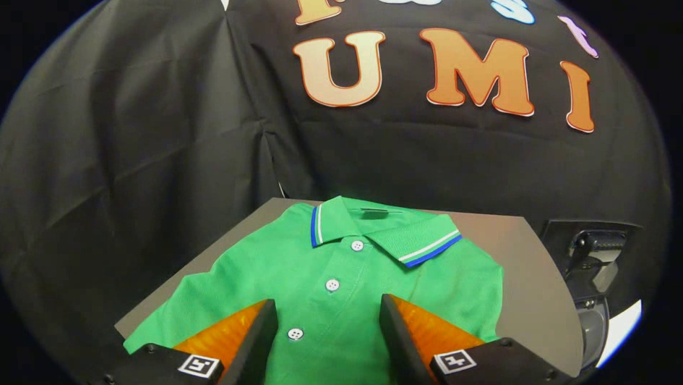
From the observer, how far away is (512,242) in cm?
24.2

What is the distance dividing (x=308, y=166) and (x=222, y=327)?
95.9 cm

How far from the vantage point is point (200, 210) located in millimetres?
768

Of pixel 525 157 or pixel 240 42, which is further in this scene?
pixel 240 42

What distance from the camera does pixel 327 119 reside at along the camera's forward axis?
0.87m

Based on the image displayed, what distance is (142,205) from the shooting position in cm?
55.7

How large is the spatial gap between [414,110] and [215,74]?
2.511 feet

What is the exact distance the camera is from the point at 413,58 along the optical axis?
0.64 m

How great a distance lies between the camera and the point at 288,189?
1084 millimetres

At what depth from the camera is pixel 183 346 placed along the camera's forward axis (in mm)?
66

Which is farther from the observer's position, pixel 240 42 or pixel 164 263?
pixel 240 42

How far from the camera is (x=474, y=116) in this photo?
0.66m

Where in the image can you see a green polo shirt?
(337, 289)

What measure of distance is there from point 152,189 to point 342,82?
0.77 metres

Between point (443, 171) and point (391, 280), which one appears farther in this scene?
point (443, 171)

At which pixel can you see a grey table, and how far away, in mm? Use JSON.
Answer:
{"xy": [525, 281], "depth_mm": 176}

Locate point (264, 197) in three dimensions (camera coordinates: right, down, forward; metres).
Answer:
(-0.342, 0.024, 1.022)

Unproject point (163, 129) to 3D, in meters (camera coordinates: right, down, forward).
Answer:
(-0.584, -0.258, 0.602)

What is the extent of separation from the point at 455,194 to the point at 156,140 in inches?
42.25
